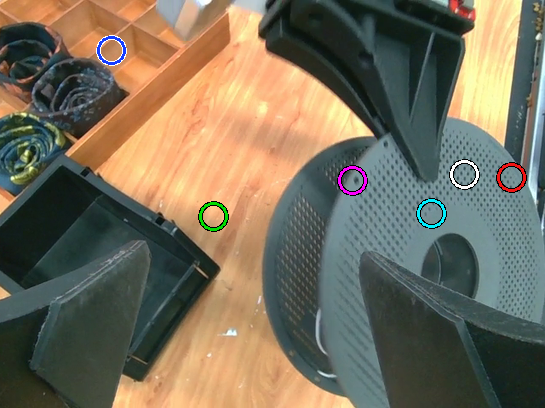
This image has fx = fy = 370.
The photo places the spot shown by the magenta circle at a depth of 7.7 inches.
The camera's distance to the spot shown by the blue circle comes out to 18.0 inches.
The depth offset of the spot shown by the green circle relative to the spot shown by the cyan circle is 7.1 inches.
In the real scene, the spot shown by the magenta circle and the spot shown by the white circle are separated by 3.5 inches, point to point.
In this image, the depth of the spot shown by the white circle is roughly 9.2 inches.
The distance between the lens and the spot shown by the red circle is 10.1 inches.
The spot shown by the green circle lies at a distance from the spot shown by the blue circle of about 10.2 inches.
